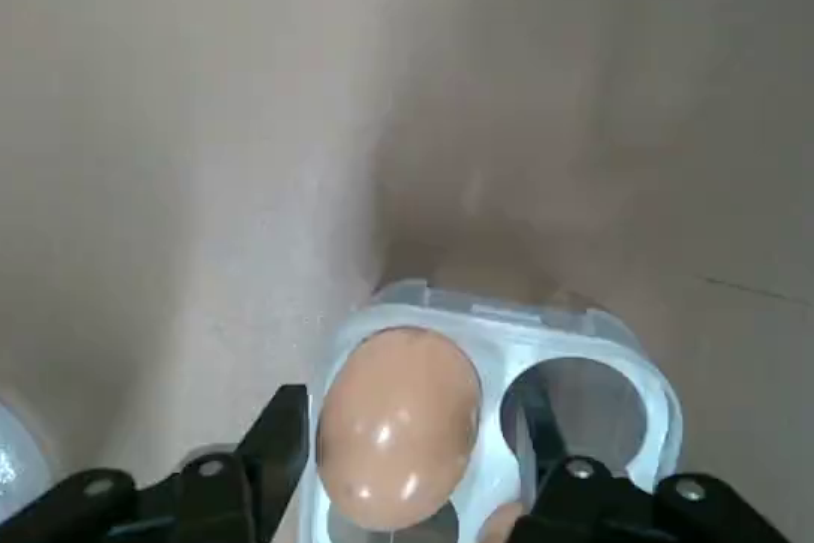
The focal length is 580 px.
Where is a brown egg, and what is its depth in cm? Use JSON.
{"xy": [401, 406], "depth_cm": 13.9}
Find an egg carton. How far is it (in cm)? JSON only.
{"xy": [505, 335], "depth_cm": 15.7}
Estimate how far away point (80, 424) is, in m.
0.22
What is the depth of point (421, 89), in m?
0.18
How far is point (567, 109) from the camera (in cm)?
17.6
